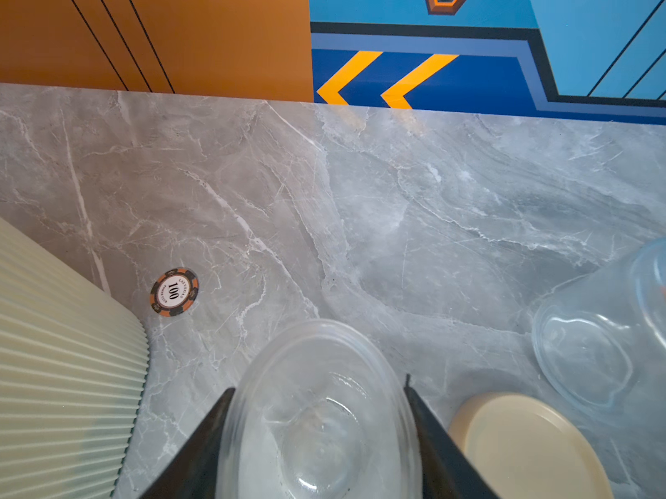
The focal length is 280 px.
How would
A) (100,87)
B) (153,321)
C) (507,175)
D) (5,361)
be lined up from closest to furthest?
(5,361) < (153,321) < (507,175) < (100,87)

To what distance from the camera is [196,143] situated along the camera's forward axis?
323 mm

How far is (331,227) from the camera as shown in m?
0.27

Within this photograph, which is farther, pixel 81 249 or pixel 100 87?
pixel 100 87

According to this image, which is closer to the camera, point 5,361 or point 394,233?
point 5,361

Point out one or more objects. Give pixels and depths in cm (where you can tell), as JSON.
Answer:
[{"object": "clear glass jar", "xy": [317, 433]}, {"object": "poker chip", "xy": [174, 290], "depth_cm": 23.6}]

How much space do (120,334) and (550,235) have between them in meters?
0.36

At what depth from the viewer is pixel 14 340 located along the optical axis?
10.7cm

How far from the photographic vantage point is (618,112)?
1.145ft

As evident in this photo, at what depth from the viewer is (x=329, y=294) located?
0.779 feet

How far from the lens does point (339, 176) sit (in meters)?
0.30

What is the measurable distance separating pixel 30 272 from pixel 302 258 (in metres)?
0.17

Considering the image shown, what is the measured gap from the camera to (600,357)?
216 mm

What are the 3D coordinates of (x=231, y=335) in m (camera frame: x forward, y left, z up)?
(0.221, 0.081, -0.064)

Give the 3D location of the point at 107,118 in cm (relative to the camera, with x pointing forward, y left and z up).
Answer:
(34.7, 29.5, 16.0)

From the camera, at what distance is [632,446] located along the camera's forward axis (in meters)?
0.19

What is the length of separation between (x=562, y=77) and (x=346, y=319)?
13.92 inches

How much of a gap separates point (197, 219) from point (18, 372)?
0.18 metres
